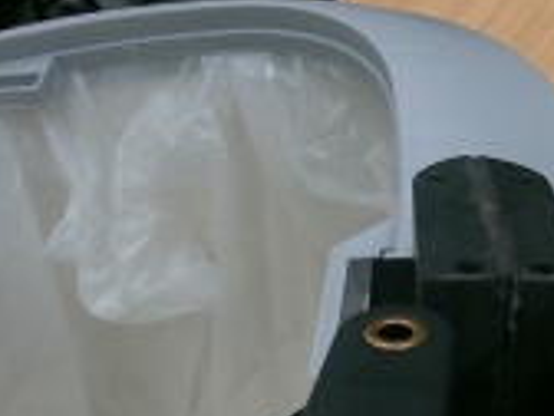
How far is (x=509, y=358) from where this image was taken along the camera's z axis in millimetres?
81

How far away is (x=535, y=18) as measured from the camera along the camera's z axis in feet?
1.790

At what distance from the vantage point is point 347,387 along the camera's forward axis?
0.220ft

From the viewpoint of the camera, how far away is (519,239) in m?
0.087

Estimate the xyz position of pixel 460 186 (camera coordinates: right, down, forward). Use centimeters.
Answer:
(2.7, -0.3, 10.3)

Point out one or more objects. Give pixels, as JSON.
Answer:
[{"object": "thin clear liner bag", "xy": [173, 206]}]

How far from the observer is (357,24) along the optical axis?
0.172m

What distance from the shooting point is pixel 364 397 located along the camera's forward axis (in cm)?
6.5

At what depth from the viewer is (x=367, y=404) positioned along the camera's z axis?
0.212 feet

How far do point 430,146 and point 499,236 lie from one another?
35 mm

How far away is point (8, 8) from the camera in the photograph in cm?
220.9

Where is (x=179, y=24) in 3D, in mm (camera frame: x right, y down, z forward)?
(-24, -48, 200)
